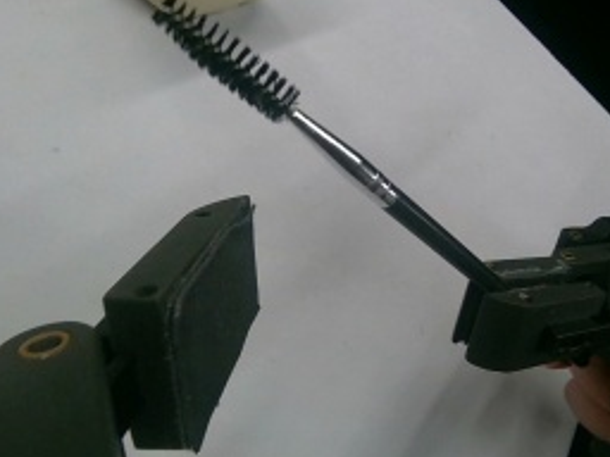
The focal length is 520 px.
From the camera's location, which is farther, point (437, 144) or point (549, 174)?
point (549, 174)

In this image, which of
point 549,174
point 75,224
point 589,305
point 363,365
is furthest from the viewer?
point 549,174

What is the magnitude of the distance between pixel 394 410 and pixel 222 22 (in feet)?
0.725

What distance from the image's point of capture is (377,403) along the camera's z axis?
8.61 inches

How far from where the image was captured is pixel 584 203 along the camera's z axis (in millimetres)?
365

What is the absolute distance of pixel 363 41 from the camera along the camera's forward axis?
1.112ft

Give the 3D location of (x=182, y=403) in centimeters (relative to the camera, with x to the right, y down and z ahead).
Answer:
(-1.6, 2.3, 7.1)

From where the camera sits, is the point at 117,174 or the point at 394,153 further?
the point at 394,153

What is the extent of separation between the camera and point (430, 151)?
12.48 inches

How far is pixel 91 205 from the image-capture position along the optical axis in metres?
0.211

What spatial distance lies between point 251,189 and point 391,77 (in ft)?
0.478

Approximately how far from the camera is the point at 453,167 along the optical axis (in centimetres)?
31.9

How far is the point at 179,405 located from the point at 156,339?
1.0 cm

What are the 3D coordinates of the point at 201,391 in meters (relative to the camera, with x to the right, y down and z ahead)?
(-0.014, 0.023, 0.077)

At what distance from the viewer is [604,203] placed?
1.233 feet

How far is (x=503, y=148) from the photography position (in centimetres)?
35.2

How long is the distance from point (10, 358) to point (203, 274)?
0.024 m

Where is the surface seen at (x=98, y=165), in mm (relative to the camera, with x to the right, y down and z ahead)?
(-81, -25, 220)

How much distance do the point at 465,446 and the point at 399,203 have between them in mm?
161

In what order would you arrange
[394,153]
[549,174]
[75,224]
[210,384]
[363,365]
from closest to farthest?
1. [210,384]
2. [75,224]
3. [363,365]
4. [394,153]
5. [549,174]

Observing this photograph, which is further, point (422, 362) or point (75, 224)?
point (422, 362)

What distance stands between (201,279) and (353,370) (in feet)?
0.528

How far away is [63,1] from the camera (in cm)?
25.2
